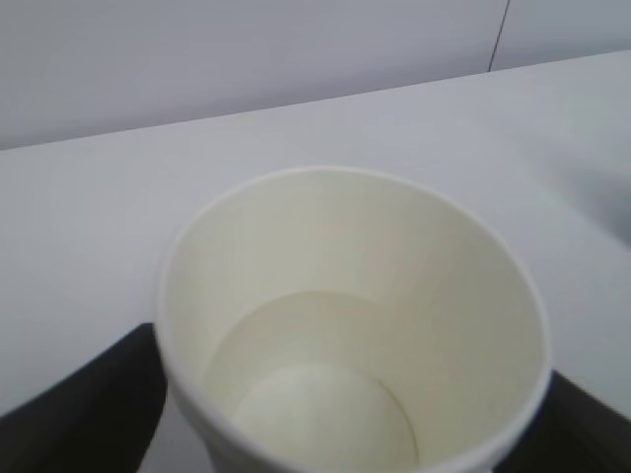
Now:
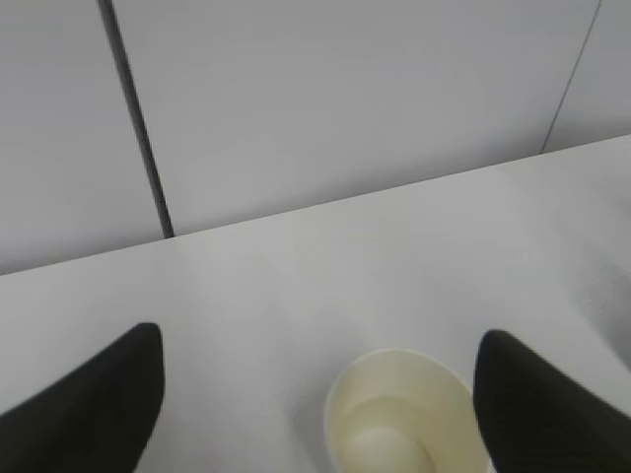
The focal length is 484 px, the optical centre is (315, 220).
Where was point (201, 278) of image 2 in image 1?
[34, 194]
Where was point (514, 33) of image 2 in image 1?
out of view
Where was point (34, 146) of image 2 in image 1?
out of view
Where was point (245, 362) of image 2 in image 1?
[92, 296]
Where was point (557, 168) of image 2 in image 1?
[514, 83]
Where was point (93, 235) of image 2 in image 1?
out of view
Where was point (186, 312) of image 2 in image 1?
[0, 236]
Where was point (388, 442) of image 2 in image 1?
[338, 386]
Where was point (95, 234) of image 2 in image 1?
out of view
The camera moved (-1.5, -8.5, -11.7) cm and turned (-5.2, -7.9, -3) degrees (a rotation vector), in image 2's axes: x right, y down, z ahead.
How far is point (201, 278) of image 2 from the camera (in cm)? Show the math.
Same point in image 1: (34, 194)
Lens distortion: small
Corrected for the turn = (34, 194) rotated by (5.2, 7.9, 3) degrees = (118, 141)
Shift in y = 141 - 278 = -137 px
Pixels from centre = 141 - 220 = -79 px
Depth = (focal length * move down - pixels from centre * move ahead) / shift = (484 * (-8.5) - (-79) * (-11.7)) / (-137) = (-4114 - 924.3) / (-137) = -5038.3 / (-137) = 36.8 cm
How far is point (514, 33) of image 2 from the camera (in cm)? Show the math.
Same point in image 1: out of view, so can't triangulate
Depth ~ 40.1 cm
